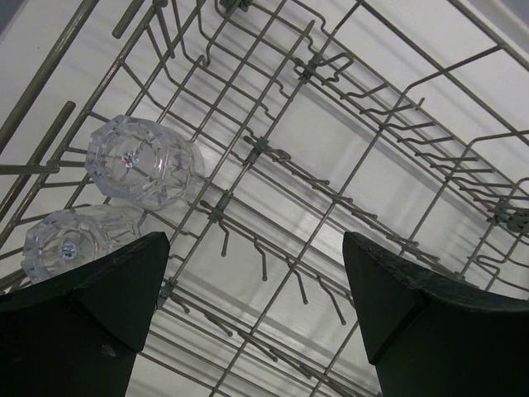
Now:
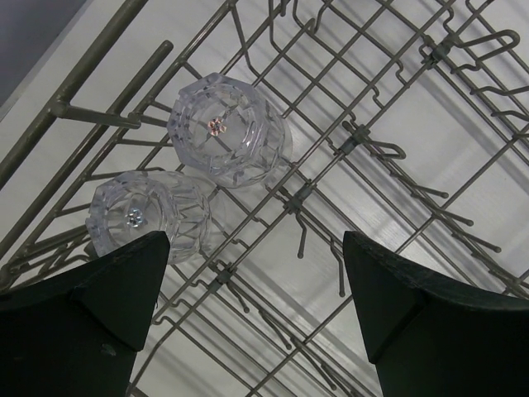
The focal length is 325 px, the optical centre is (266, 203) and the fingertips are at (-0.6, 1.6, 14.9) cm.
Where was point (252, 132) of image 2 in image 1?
[160, 159]
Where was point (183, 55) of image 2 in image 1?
[87, 106]
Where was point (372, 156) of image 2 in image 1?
[274, 161]
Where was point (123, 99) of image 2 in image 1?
[39, 152]
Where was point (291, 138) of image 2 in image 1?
[202, 157]
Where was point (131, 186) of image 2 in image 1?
[60, 223]
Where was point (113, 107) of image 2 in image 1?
[32, 159]
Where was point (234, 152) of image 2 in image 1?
[150, 177]
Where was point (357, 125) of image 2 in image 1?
[257, 137]
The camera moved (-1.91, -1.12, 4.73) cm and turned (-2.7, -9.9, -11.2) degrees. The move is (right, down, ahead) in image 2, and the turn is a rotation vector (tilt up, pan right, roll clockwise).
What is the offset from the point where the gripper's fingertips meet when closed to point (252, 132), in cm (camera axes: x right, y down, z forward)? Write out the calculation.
Same point in image 1: (160, 159)
Lens distortion: small
With the camera's turn undone = (160, 159) rotated by (2.7, 9.9, 11.2) degrees = (230, 131)
Parallax in x = 230 - 252 = -22 px
Pixels from centre = 230 - 266 = -36 px
Depth = (focal length · move right - pixels from centre · move ahead) / parallax = (325 · (-1.91) - (-36) · 4.73) / (-22) = (-620.75 - (-170.28)) / (-22) = -450.47 / (-22) = 20.5 cm
Right of the camera = (x - centre x) · depth / focal length = (252 - 266) · 20.5 / 325 = -0.9 cm
Down from the camera = (y - centre y) · depth / focal length = (132 - 203) · 20.5 / 325 = -4.5 cm
From the fingertips = (right, down, depth) - fingertips = (-0.9, -4.5, 20.5) - (-0.6, 1.6, 14.9) = (-0.3, -6.1, 5.6) cm
If I closed now, would that point be between the fingertips? no
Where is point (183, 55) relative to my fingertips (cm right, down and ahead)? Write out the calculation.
Same point in image 1: (87, 106)
Lens distortion: small
With the camera's turn undone = (87, 106) rotated by (2.7, 9.9, 11.2) degrees = (174, 70)
Parallax in y = 70 - 55 = 15 px
Pixels from centre = 70 - 203 = -133 px
Depth = (focal length · move down - pixels from centre · move ahead) / parallax = (325 · (-1.12) - (-133) · 4.73) / 15 = (-364 - (-629.09)) / 15 = 265.09 / 15 = 17.7 cm
Right of the camera = (x - centre x) · depth / focal length = (183 - 266) · 17.7 / 325 = -4.5 cm
Down from the camera = (y - centre y) · depth / focal length = (55 - 203) · 17.7 / 325 = -8.1 cm
From the fingertips = (right, down, depth) - fingertips = (-4.5, -8.1, 17.7) - (-0.6, 1.6, 14.9) = (-3.9, -9.7, 2.8) cm
If I closed now, would that point be between the fingertips? no
